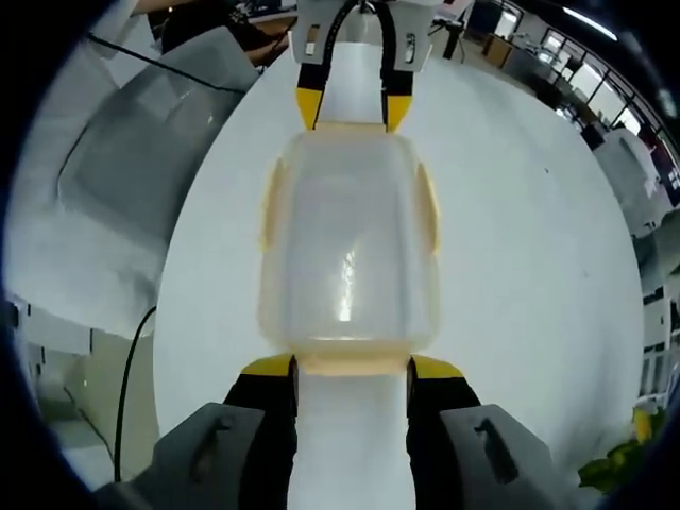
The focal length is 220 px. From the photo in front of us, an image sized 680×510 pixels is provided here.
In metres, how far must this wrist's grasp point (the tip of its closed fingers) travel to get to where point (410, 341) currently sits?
0.068

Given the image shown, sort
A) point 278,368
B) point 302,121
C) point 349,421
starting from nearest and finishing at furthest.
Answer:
point 278,368, point 349,421, point 302,121

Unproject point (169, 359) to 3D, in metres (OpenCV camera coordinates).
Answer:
(-0.184, 0.103, 0.159)

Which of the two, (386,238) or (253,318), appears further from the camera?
(386,238)

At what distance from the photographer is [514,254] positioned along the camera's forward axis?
0.217 meters

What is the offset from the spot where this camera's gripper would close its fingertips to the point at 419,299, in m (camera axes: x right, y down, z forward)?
(0.052, -0.020, 0.064)

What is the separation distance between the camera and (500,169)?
10.42 inches

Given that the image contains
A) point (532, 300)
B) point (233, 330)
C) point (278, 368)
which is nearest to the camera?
point (278, 368)

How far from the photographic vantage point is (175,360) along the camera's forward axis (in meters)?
0.160

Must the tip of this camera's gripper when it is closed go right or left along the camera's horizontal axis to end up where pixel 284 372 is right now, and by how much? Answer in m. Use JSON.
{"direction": "left", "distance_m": 0.039}

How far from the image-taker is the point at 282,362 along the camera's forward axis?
0.312 feet

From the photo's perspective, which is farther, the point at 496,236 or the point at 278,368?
the point at 496,236

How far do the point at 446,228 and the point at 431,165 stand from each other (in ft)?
0.299

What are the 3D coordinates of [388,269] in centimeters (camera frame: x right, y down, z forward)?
(3.5, 0.9, 19.9)

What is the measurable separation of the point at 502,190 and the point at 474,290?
0.161m

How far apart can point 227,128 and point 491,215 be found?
39.3cm

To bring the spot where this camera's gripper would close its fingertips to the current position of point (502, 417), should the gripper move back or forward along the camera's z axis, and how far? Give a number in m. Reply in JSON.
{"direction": "back", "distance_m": 0.080}

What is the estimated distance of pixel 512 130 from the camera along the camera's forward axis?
31.8 centimetres

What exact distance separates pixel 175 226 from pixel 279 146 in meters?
0.165

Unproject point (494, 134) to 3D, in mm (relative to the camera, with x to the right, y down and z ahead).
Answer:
(264, -227, 298)

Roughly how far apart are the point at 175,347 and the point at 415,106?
0.468 m

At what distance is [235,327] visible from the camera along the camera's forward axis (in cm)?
17.8

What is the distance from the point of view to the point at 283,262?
7.69 inches

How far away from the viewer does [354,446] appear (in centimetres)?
14.7

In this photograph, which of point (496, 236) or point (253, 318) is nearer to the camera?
point (253, 318)

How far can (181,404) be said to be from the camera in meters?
0.144

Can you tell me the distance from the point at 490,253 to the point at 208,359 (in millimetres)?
308
